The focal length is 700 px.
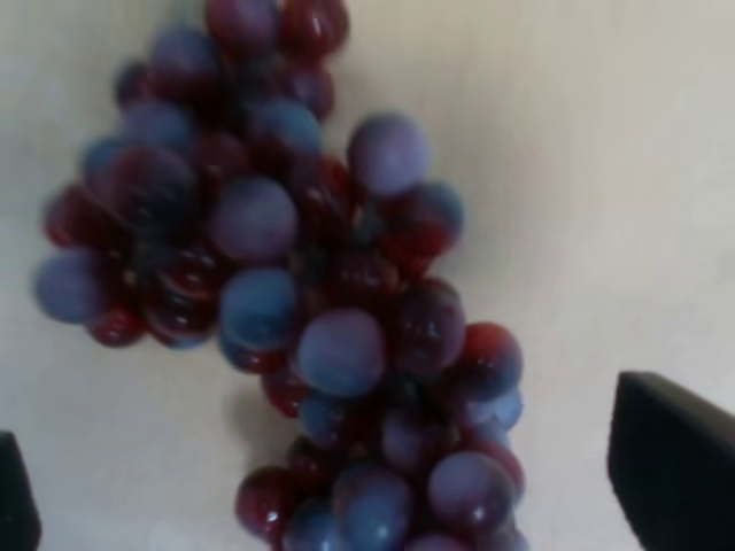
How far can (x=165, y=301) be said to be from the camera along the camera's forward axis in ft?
0.571

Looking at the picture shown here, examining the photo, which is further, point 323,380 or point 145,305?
point 145,305

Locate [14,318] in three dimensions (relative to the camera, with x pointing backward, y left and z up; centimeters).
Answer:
(-23.1, 11.7, -0.9)

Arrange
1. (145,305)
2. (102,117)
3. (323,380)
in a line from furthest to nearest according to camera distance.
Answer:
(102,117), (145,305), (323,380)

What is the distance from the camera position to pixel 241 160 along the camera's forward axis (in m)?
0.173

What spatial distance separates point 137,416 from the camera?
0.229 m

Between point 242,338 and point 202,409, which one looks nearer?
point 242,338

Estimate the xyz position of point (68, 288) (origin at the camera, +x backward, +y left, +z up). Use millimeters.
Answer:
(-171, 74, 0)

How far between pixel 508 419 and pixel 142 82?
0.141 metres

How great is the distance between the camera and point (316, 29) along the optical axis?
19.6 centimetres

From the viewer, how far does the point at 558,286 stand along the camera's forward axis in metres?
0.208

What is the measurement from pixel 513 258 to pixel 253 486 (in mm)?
98

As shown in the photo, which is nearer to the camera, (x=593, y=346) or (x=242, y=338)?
(x=242, y=338)

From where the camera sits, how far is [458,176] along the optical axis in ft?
0.682

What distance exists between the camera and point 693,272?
0.202m

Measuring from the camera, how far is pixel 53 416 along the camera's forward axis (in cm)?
23.3

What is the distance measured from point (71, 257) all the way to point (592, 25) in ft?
0.498

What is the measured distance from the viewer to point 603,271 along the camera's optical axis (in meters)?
0.205

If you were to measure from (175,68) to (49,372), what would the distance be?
0.108m

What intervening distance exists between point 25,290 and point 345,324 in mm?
132

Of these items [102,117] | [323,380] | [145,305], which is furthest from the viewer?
[102,117]

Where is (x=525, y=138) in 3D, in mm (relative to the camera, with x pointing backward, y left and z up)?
(-204, -44, 44)

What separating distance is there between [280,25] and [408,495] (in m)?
0.131
